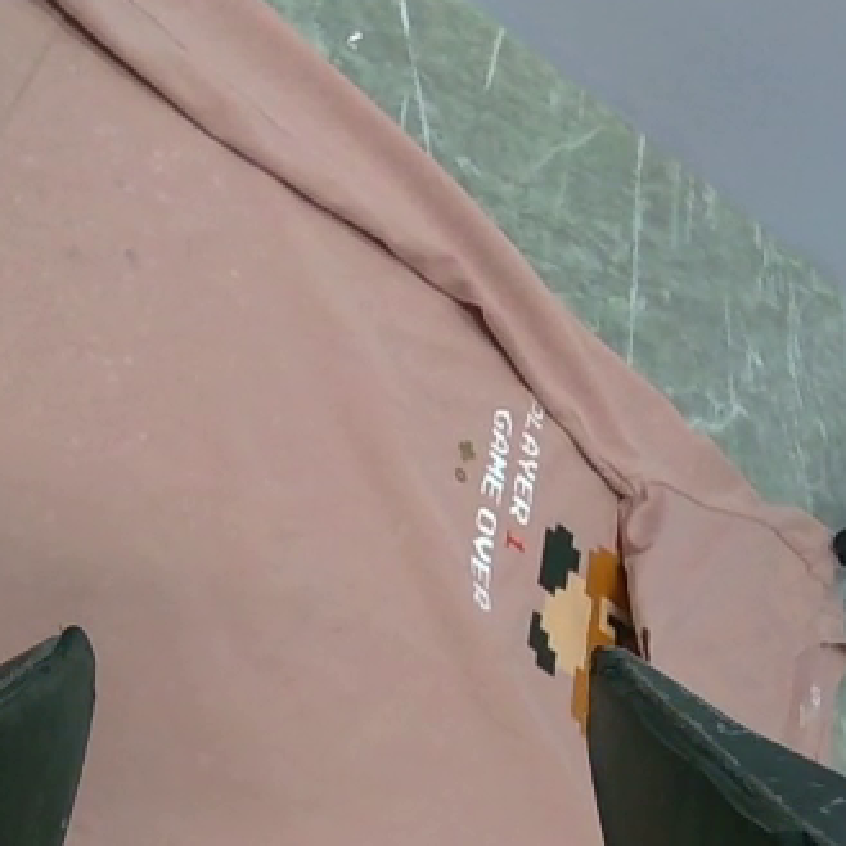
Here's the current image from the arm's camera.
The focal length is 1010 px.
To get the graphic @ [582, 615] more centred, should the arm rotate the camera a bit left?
No.

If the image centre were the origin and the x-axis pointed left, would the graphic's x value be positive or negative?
Negative.

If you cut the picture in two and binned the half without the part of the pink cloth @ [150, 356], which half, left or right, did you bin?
Right.

